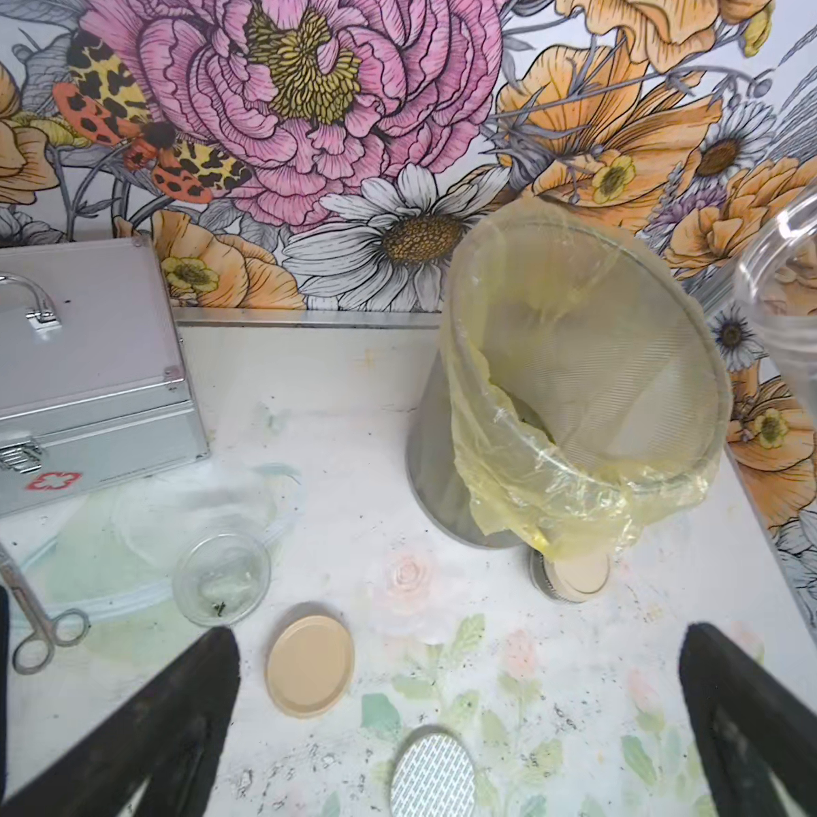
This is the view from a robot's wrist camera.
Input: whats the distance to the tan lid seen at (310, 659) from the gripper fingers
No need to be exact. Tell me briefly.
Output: The fingertips are 413 millimetres from the tan lid seen at (310, 659).
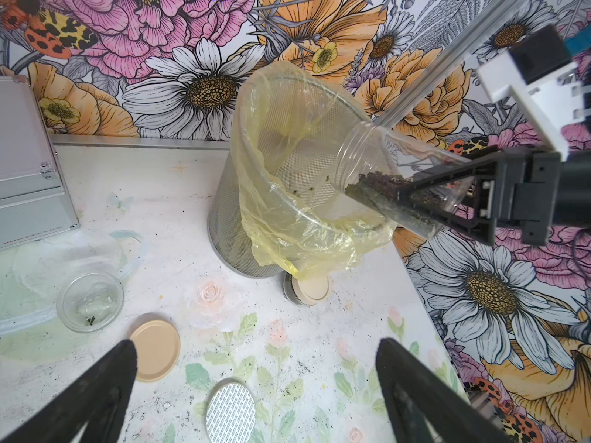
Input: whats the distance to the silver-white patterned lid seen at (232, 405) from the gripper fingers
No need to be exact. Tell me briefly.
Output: The fingertips are 382 millimetres from the silver-white patterned lid seen at (232, 405).
